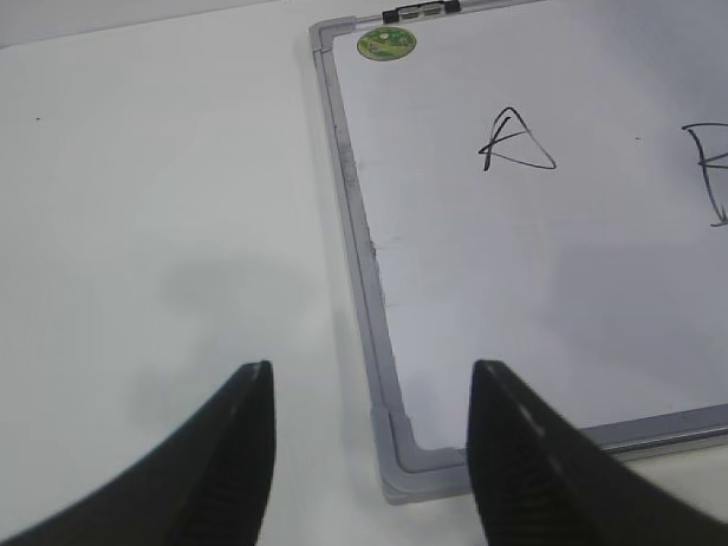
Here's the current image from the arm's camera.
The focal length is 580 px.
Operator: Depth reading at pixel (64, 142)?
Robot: 46.9 cm.
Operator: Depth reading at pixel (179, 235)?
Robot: 39.9 cm.
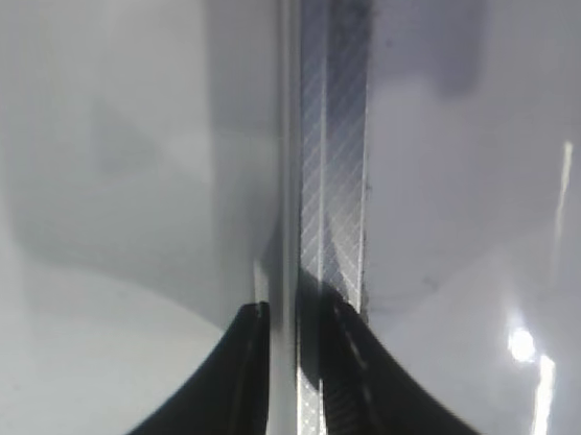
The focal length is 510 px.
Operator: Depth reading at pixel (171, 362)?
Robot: 11.8 cm.
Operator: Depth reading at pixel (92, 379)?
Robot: 11.8 cm.
